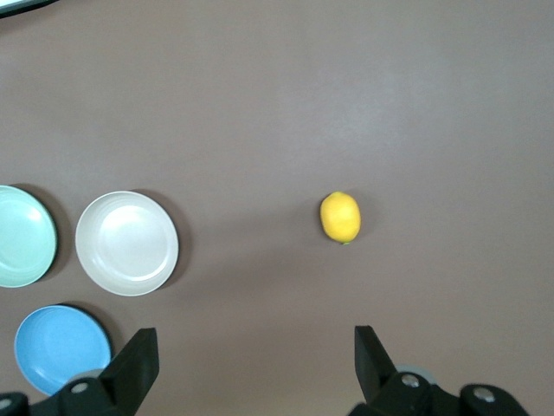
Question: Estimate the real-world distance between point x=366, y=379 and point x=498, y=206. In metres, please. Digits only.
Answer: 0.559

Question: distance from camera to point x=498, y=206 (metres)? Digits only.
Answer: 0.567

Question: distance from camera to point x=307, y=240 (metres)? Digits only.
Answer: 0.606

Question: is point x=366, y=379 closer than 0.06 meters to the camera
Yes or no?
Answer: no

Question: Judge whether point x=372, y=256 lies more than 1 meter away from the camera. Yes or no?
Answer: no

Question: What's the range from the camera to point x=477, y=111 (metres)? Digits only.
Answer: 0.550

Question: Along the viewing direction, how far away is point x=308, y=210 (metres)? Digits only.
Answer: 0.599

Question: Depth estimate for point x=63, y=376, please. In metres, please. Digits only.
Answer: 0.677

